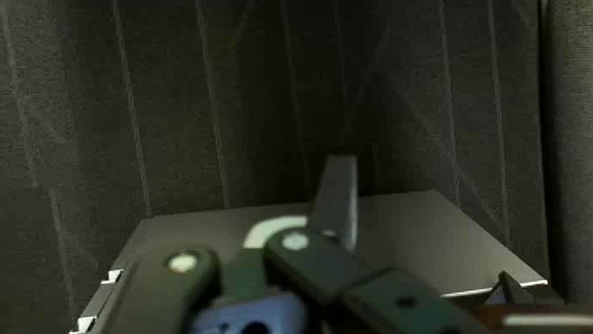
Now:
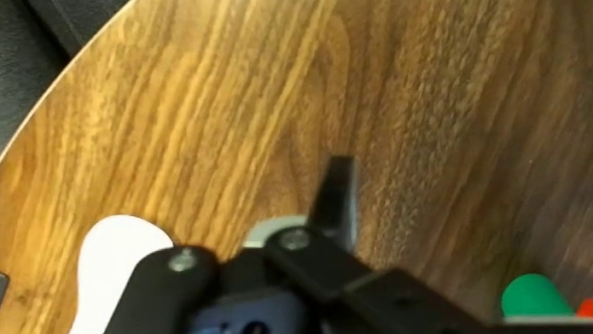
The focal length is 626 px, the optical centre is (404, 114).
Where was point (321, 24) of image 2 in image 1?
out of view
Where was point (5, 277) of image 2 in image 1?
out of view
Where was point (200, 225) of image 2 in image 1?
out of view
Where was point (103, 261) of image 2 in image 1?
out of view
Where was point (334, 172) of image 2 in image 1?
on the gripper
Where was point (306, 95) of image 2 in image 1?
out of view
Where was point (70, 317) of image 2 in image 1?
out of view
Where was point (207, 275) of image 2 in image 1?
on the gripper
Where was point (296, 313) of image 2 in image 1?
on the gripper
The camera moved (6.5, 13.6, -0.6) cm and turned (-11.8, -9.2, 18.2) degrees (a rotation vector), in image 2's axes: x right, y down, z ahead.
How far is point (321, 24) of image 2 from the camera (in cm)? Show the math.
Match in image 1: out of view, so can't triangulate
Estimated depth ≈ 26.3 cm
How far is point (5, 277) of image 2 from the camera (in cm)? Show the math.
Match in image 1: out of view, so can't triangulate
Estimated depth ≈ 27.2 cm
